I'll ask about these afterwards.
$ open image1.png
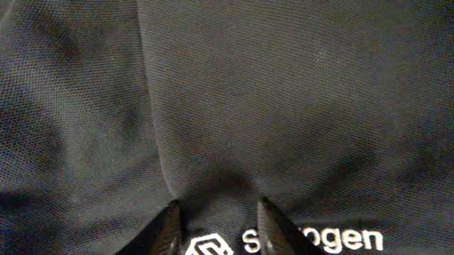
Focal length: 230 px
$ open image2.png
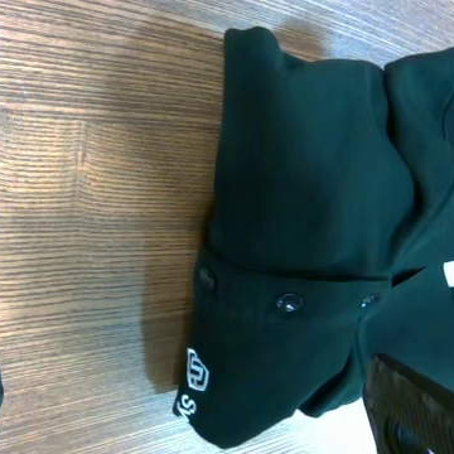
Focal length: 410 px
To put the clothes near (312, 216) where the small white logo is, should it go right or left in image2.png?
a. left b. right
a
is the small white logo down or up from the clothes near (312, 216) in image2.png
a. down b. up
a
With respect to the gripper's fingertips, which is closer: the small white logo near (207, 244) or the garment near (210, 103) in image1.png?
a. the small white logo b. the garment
a
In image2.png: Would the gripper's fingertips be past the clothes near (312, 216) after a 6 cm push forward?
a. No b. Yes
a
